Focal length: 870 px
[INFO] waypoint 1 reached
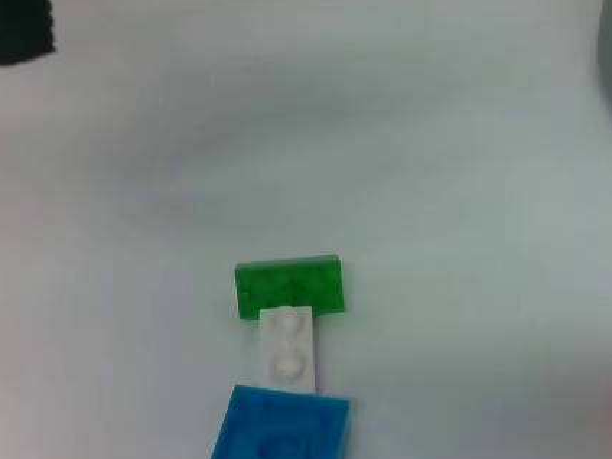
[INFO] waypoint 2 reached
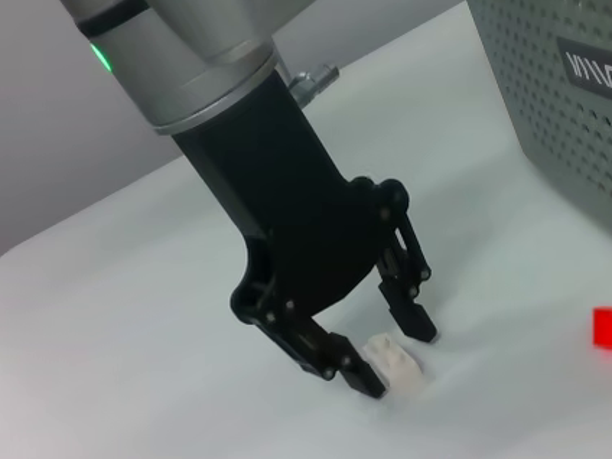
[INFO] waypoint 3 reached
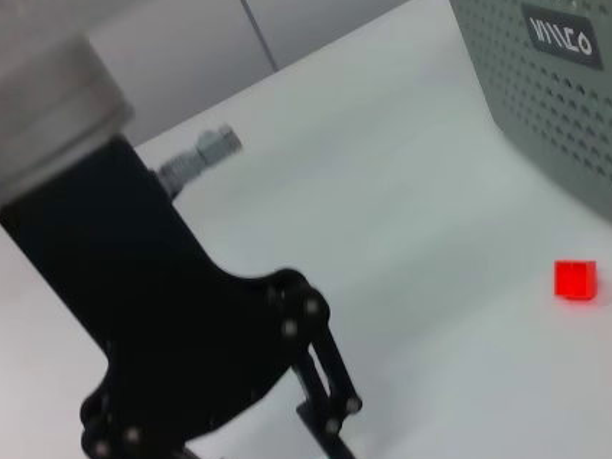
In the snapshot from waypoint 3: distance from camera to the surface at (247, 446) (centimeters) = 39.4
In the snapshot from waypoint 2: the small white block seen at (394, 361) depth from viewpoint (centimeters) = 40.9
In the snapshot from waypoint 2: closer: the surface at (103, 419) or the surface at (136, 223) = surface at (103, 419)
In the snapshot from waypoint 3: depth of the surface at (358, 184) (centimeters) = 54.5
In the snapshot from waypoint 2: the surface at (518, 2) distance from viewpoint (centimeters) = 36.4
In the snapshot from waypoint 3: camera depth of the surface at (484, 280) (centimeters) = 41.6
